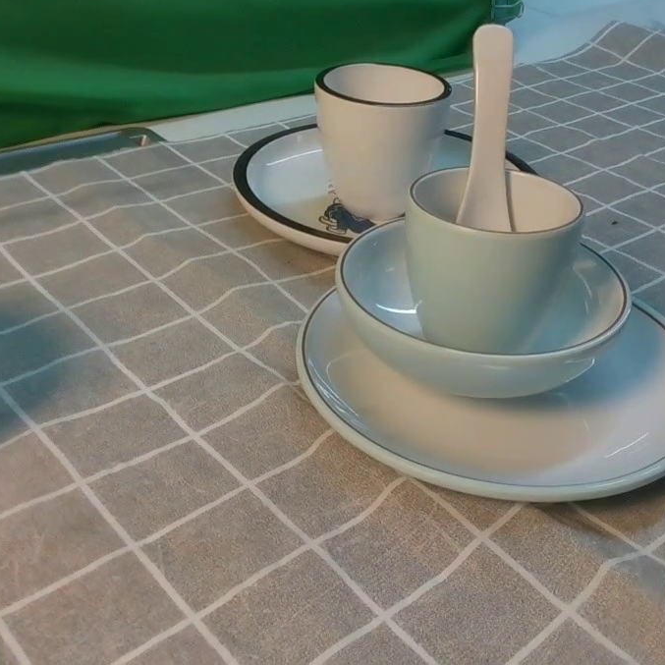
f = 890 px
Input: Width of the cup at (383,103) greater than 1 in?
Output: Yes
Input: How long do you think the cup at (383,103) is in inches?
Output: 3.7
Input: Distance, the spoon handle at (483,206) to the cup at (383,103) in inches?
Output: 4.6
Input: Determine whether the cup at (383,103) or the spoon handle at (483,206) is closer to the camera.
Output: spoon handle
